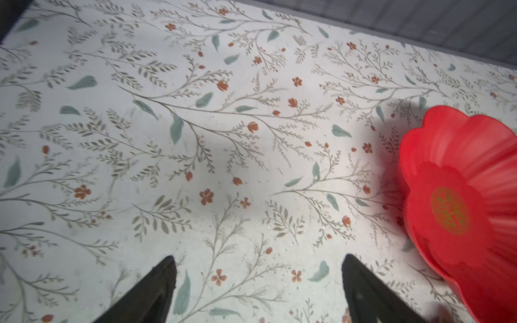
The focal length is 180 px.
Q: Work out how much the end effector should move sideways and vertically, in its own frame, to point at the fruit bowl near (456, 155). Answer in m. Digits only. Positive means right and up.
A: (0.297, -0.025)
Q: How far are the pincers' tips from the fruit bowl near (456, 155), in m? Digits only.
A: 0.348
